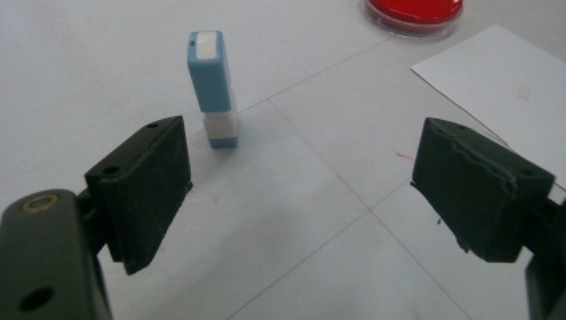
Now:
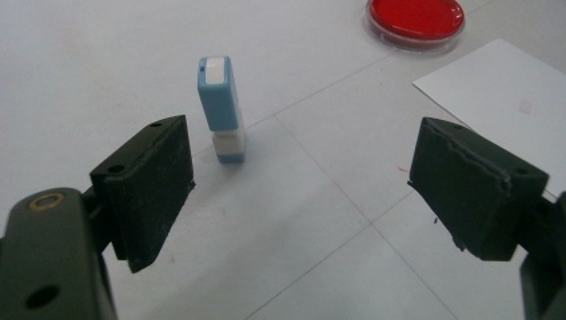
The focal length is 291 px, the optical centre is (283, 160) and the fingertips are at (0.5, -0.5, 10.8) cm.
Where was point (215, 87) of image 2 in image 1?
[207, 62]
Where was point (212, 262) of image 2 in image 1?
[204, 250]
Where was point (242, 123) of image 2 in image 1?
[235, 105]
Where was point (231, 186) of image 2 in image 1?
[224, 171]
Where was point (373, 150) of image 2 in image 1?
[371, 135]
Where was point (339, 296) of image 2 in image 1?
[338, 285]
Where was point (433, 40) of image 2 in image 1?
[431, 25]
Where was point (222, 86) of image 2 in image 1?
[214, 61]
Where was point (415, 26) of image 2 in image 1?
[413, 9]
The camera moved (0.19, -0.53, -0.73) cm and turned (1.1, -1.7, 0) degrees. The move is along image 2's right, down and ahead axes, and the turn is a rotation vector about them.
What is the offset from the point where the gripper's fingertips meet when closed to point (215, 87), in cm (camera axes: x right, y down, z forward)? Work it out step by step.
In image 1: (207, 62)
Lens distortion: small
Corrected for the turn = (207, 62) rotated by (-1.1, 1.7, 0) degrees = (217, 69)
Shift in y = 69 - 87 = -18 px
Pixels from centre = 69 - 160 = -91 px
Depth = (focal length * move down - pixels from centre * move ahead) / shift = (291 * (-0.53) - (-91) * (-0.73)) / (-18) = (-154.23 - 66.43) / (-18) = -220.66 / (-18) = 12.3 cm
Right of the camera = (x - centre x) * depth / focal length = (215 - 283) * 12.3 / 291 = -2.9 cm
Down from the camera = (y - centre y) * depth / focal length = (87 - 160) * 12.3 / 291 = -3.1 cm
From the fingertips = (right, down, depth) - fingertips = (-2.9, -3.1, 12.3) - (0.5, -0.5, 10.8) = (-3.4, -2.6, 1.5) cm
Between the fingers? no
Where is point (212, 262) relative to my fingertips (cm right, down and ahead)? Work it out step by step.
In image 1: (204, 250)
Lens distortion: small
Corrected for the turn = (204, 250) rotated by (-1.1, 1.7, 0) degrees = (213, 255)
Shift in y = 255 - 262 = -7 px, too small to triangulate
Depth by eye ≈ 14.1 cm
Right of the camera = (x - centre x) * depth / focal length = (212 - 283) * 14.1 / 291 = -3.4 cm
Down from the camera = (y - centre y) * depth / focal length = (262 - 160) * 14.1 / 291 = 4.9 cm
From the fingertips = (right, down, depth) - fingertips = (-3.4, 4.9, 14.1) - (0.5, -0.5, 10.8) = (-3.9, 5.4, 3.3) cm
Between the fingers? no
